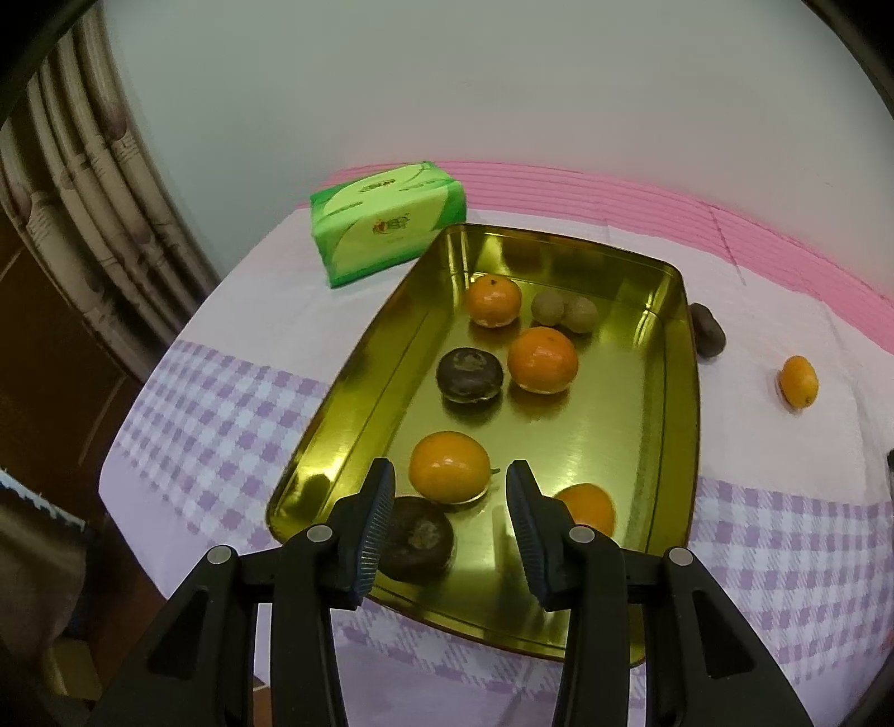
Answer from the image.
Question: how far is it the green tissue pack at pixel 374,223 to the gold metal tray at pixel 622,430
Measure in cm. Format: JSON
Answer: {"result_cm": 23.8}

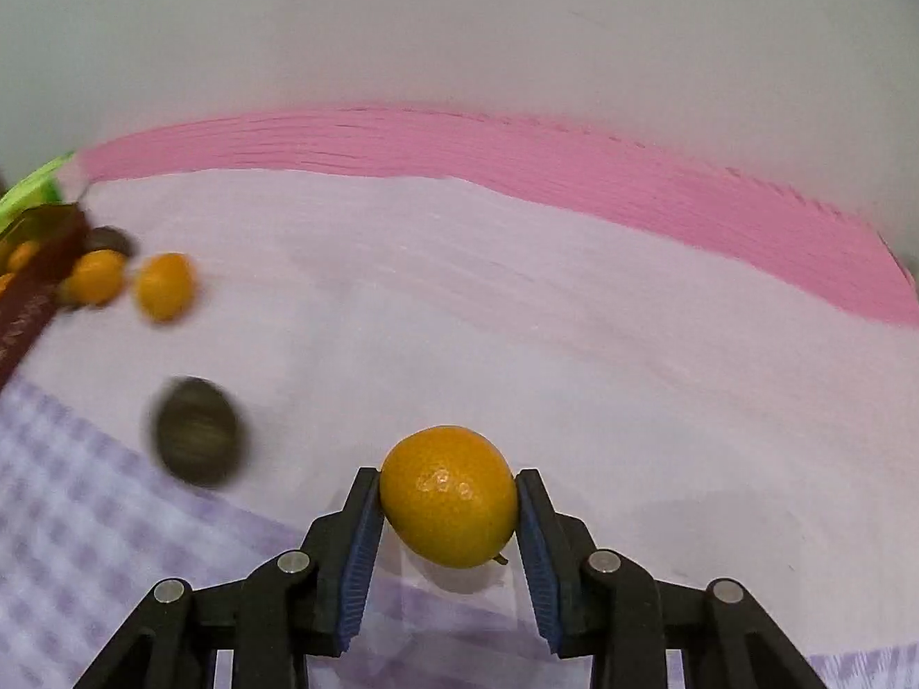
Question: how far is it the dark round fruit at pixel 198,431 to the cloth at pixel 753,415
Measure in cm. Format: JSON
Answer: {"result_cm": 25.0}

